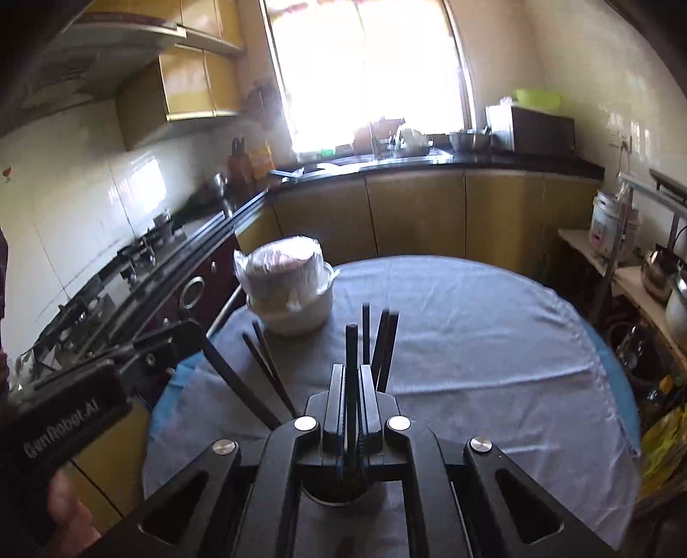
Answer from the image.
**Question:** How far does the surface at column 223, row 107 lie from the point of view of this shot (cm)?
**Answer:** ~103.1 centimeters

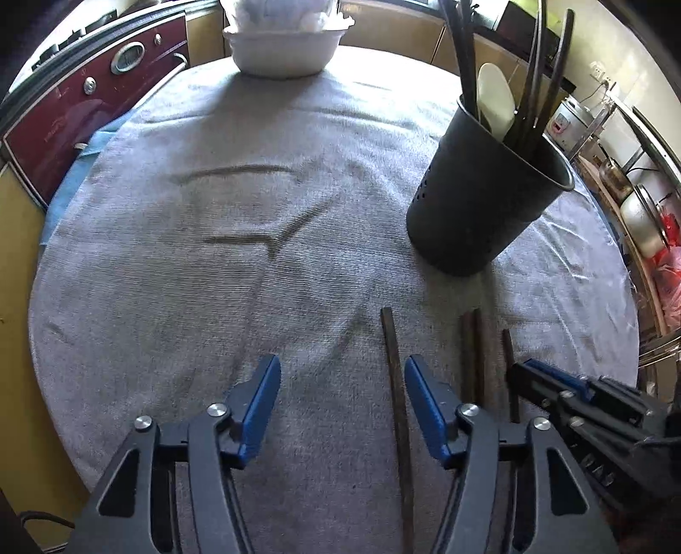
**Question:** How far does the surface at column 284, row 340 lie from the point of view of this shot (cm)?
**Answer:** ~14.1 centimeters

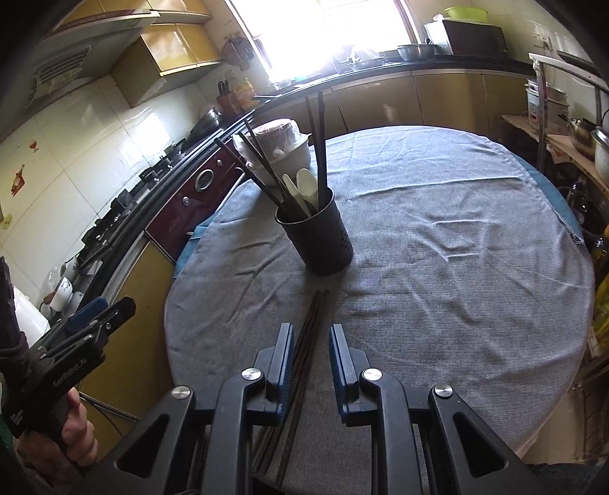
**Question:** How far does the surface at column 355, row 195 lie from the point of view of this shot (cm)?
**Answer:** ~43.5 centimeters

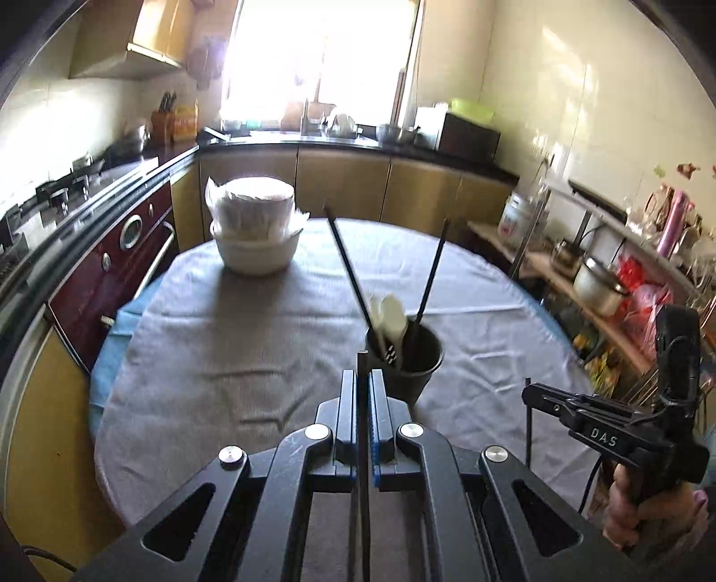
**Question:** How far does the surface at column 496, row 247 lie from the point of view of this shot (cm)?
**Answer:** ~120.8 centimeters

